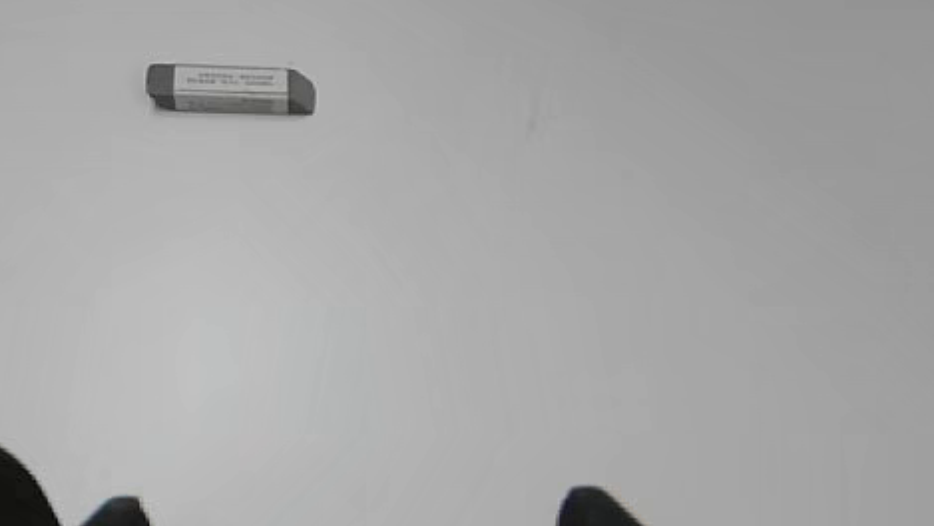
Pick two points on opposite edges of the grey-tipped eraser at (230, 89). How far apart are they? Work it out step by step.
Real span ≈ 6.3 cm
Edges: (147, 85), (312, 93)
Span in the image = sqrt((312 - 147)^2 + (93 - 85)^2) = 165 px
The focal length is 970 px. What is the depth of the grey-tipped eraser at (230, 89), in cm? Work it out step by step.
Depth = focal length * real span / span in the image = 970 * 6.3 / 165 = 37.0 cm
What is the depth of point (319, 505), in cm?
32.4
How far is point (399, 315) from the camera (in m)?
0.354
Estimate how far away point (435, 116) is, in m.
0.390
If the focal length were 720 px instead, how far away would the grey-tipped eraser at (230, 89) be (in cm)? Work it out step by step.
Depth = focal length * real span / span in the image = 720 * 6.3 / 165 = 27.5 cm
